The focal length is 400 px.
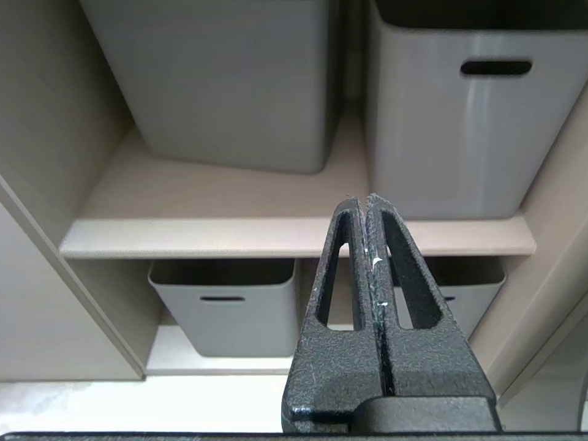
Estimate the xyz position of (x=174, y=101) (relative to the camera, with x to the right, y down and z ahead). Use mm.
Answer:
(-184, -186, 642)

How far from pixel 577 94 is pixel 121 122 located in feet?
2.506

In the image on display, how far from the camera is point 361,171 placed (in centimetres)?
71.0

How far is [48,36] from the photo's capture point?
1.977 ft

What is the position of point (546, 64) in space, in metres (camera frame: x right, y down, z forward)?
(0.276, -0.172, 0.409)

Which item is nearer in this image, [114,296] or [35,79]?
[35,79]

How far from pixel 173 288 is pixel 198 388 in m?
0.328

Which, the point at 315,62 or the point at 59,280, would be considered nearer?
the point at 315,62

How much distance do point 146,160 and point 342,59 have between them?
403 mm

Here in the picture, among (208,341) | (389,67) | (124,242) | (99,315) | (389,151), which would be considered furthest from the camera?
(208,341)

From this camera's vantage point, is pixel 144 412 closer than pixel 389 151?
No

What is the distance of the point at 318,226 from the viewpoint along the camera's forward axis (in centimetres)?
62.2

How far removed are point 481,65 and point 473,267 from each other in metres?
0.455

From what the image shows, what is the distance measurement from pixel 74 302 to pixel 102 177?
0.215 m

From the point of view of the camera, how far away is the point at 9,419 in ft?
2.898

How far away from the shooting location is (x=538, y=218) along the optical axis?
565 millimetres

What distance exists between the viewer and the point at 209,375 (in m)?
0.921

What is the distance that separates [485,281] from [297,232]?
0.376 m

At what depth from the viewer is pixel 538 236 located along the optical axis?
1.867 feet

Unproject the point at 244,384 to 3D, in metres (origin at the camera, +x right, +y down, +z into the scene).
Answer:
(-0.110, 0.371, 0.907)

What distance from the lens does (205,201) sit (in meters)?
0.678

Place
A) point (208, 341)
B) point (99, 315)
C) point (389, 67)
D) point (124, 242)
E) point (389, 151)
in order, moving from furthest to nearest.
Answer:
point (208, 341) > point (99, 315) > point (124, 242) > point (389, 151) > point (389, 67)

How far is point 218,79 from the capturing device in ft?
1.949
